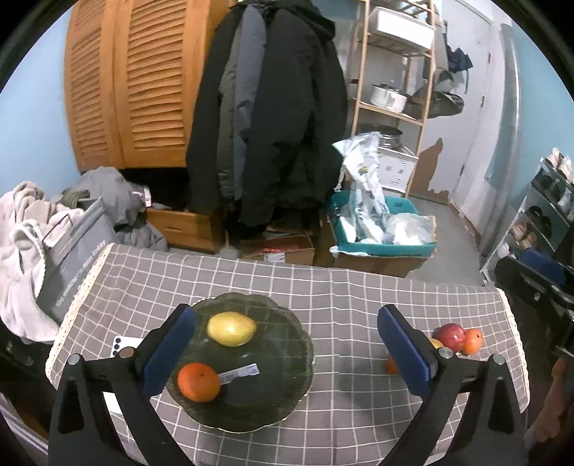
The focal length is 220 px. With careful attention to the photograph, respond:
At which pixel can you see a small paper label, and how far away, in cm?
(238,370), 31.2 cm

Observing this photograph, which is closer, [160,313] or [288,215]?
[160,313]

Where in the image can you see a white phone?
[122,343]

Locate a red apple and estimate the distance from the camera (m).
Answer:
[452, 336], 0.320 m

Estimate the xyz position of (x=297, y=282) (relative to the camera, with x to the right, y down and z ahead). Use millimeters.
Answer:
(21, 102, 448)

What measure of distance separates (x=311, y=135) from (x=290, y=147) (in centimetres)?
9.7

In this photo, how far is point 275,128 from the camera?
0.520 metres

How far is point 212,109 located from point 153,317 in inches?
21.60

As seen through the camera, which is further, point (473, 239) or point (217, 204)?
point (473, 239)

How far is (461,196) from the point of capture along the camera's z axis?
1526 millimetres

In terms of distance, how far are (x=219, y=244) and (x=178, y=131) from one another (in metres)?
0.532

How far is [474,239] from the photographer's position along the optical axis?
134.3 centimetres

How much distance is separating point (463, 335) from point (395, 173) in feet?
2.173

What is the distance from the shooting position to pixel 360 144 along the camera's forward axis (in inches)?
23.59

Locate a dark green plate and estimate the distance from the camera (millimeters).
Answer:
[272,390], 289 millimeters

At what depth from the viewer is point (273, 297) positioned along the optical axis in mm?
429

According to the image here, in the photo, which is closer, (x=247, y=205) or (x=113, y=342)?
(x=113, y=342)

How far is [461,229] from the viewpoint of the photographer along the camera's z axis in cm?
141.9

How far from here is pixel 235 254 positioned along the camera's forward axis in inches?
38.78

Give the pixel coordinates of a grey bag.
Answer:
(77, 258)

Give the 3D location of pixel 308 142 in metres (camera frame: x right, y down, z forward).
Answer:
(0.067, -0.279, 0.634)

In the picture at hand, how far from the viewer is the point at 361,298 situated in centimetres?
42.9

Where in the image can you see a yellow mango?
(231, 330)
